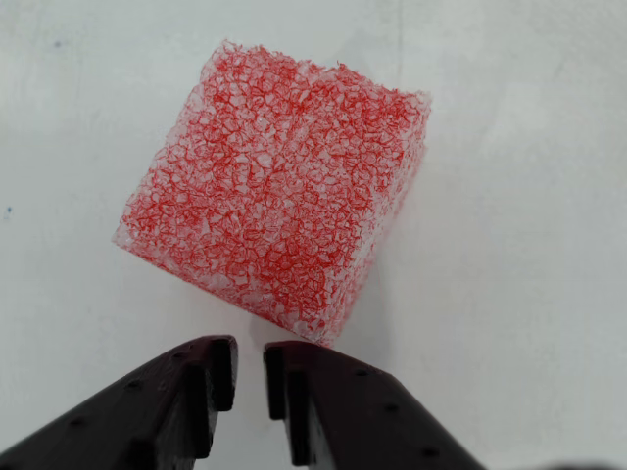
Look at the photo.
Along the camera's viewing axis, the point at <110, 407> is 3.4 inches out.
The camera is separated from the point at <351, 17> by 6.6 inches.
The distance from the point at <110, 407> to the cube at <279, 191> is 2.1 inches.
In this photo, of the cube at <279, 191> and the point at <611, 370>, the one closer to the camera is the cube at <279, 191>.
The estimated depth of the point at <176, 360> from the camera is 4.0 inches.
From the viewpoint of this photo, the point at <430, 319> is 6.3 inches away.
